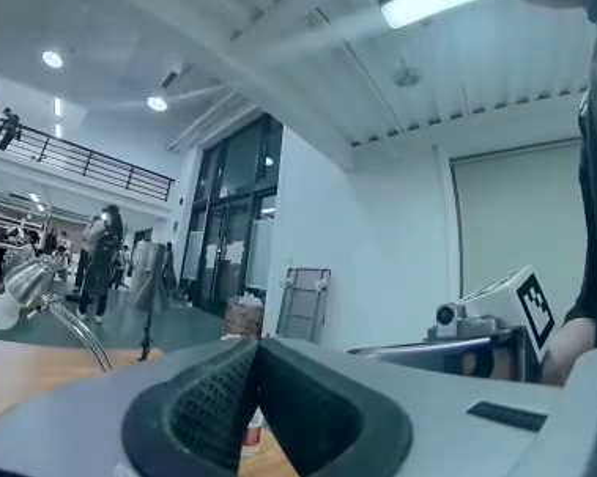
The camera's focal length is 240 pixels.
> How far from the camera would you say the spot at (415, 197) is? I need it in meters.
2.460 meters
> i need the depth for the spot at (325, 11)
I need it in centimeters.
120.2 centimeters
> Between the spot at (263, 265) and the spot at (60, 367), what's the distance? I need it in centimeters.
332.0 centimeters
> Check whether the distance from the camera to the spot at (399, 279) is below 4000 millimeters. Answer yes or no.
Yes
